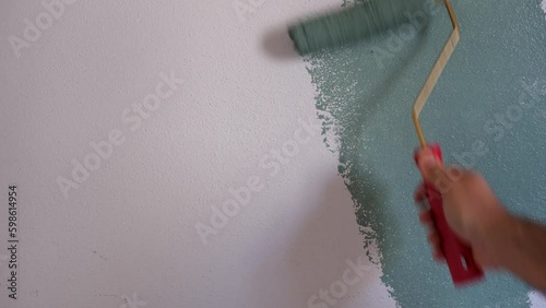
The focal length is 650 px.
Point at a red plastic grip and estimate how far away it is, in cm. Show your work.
Pixel: (449, 238)
Opposite edges: (417, 150), (466, 283)
Apparent span = √((466 - 417)² + (283 - 150)²) = 142 px
Actual span ≈ 12.8 cm
Distance = focal length × actual span / apparent span = 650 × 12.8 / 142 = 58.6 cm
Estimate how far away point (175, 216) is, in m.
0.694
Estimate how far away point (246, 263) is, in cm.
69.6
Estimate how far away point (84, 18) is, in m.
0.686
